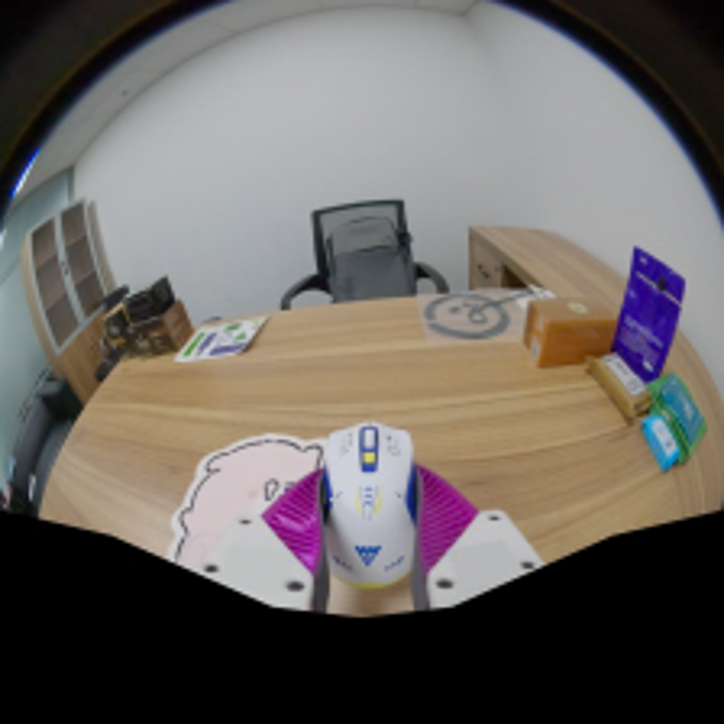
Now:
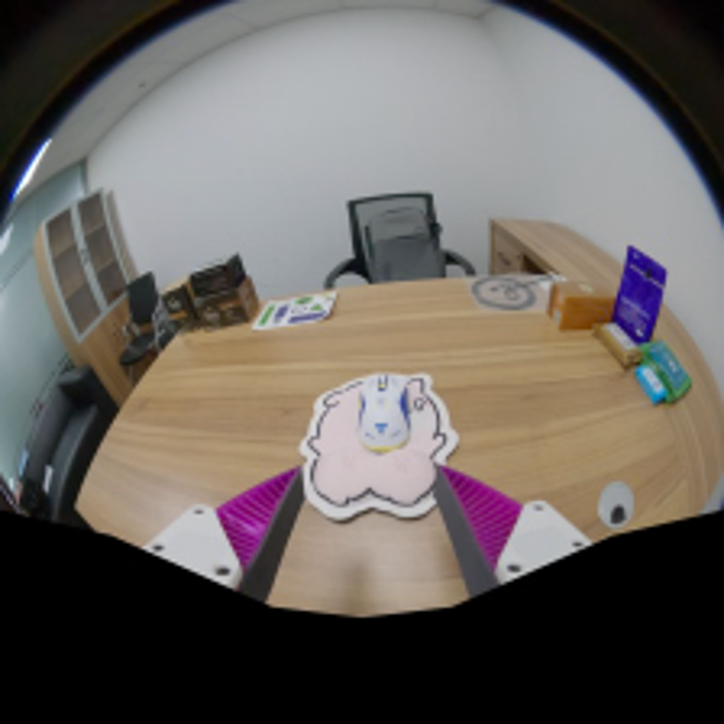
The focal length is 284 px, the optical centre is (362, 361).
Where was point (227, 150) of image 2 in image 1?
[197, 160]
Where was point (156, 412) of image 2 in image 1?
[87, 446]
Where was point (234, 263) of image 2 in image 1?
[161, 287]
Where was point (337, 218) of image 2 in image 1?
[306, 230]
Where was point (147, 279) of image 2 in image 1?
[122, 292]
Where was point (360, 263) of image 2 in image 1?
[323, 278]
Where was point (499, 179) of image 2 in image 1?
[481, 183]
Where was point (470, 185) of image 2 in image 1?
[449, 191]
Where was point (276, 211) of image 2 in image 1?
[243, 224]
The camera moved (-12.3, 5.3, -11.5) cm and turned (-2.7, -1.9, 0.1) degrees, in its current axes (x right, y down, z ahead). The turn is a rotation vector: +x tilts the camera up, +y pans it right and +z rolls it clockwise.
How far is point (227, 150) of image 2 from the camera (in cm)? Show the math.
In image 1: (197, 160)
Lens distortion: too large to triangulate
Estimated depth ≈ 125.1 cm
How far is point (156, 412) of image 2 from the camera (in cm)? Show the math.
In image 1: (87, 446)
Lens distortion: too large to triangulate
Estimated depth ≈ 46.8 cm
